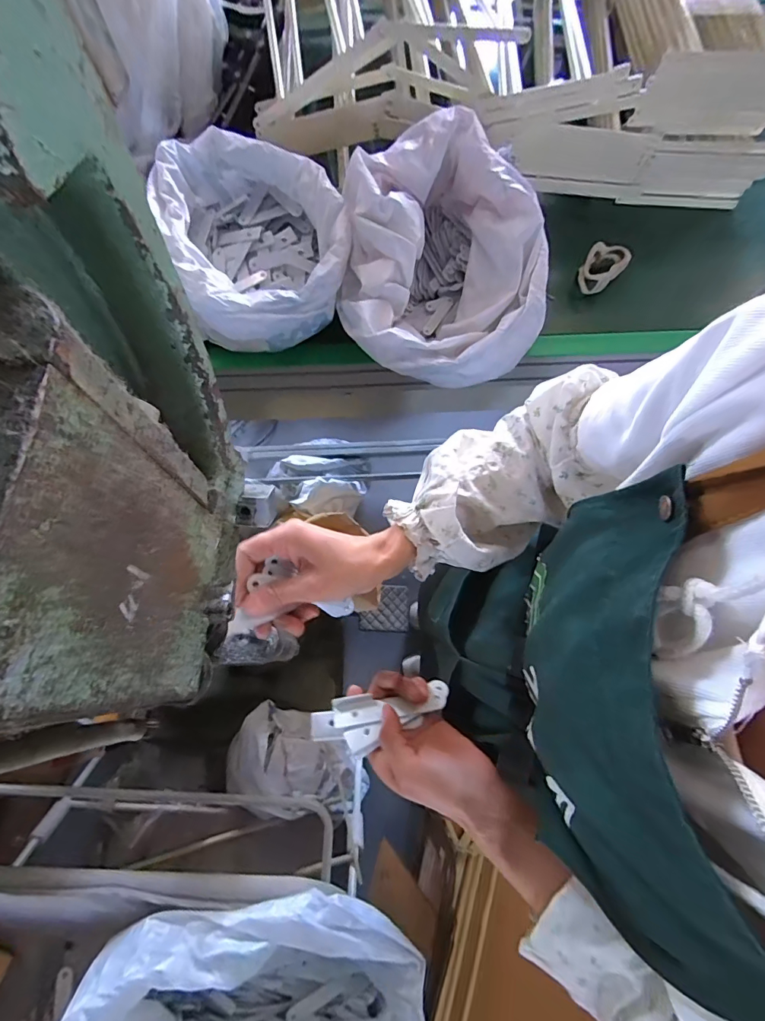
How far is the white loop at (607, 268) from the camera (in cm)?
76.0
